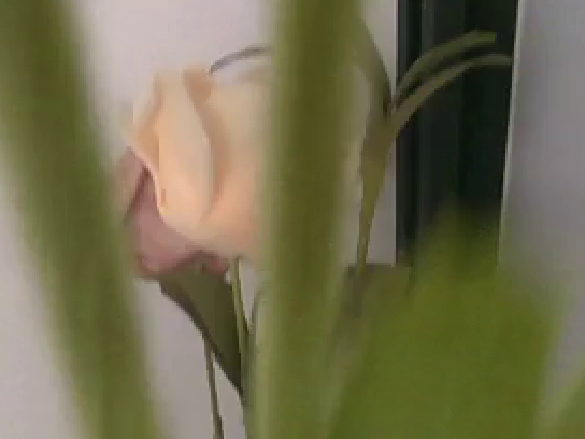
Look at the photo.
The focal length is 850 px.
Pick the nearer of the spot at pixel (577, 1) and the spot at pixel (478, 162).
the spot at pixel (577, 1)
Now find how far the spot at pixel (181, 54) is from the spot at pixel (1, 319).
about 12.1 centimeters
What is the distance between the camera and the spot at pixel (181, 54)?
about 29.3 centimeters
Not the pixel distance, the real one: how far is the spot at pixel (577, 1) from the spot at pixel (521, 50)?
about 2.5 centimeters
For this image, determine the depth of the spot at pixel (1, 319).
about 31.2 centimeters
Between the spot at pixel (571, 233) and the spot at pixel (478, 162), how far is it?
about 4.0 centimeters
